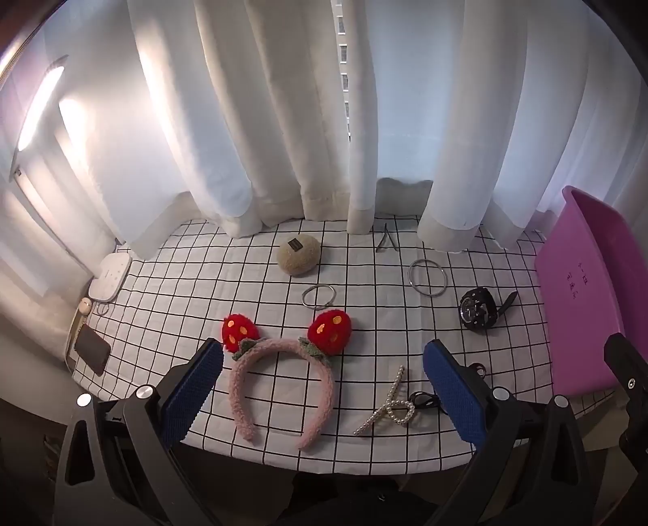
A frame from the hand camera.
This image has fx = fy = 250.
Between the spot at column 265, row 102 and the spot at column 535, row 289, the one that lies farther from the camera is the spot at column 535, row 289.
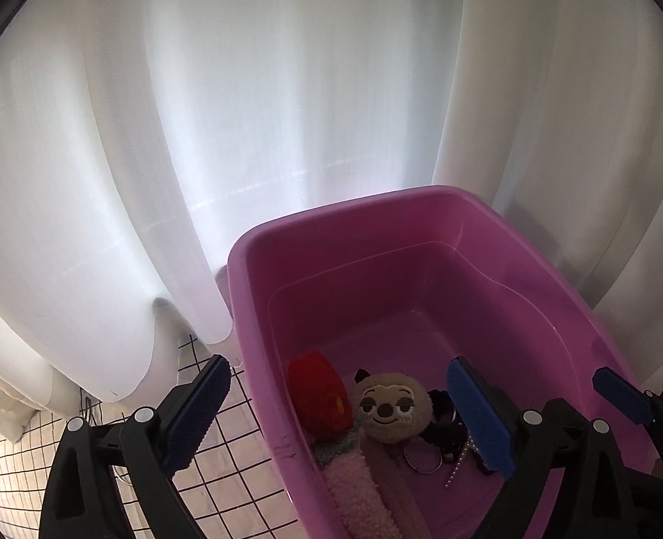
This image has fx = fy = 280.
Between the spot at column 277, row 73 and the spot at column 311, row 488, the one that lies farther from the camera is the spot at column 277, row 73.
